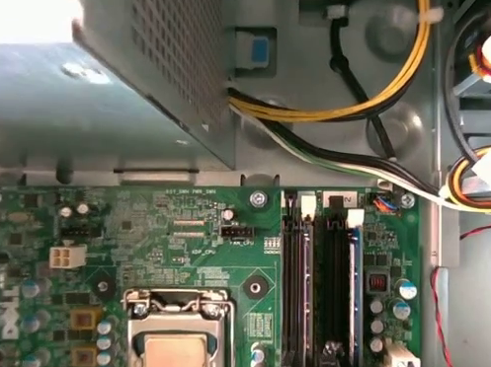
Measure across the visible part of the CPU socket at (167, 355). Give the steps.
Physical span ≈ 5.0 cm
Edge pixels: (128, 357), (233, 353)
Span in the image = √((233 - 128)² + (357 - 353)²) = 105 px
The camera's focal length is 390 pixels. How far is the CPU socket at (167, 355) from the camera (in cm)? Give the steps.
Depth = focal length · physical span / span in the image = 390 · 5.0 / 105 = 18.6 cm
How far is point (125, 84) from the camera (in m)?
0.068
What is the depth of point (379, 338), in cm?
18.0
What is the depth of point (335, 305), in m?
0.175
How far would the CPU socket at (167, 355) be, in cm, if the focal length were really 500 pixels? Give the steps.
Depth = focal length · physical span / span in the image = 500 · 5.0 / 105 = 23.8 cm
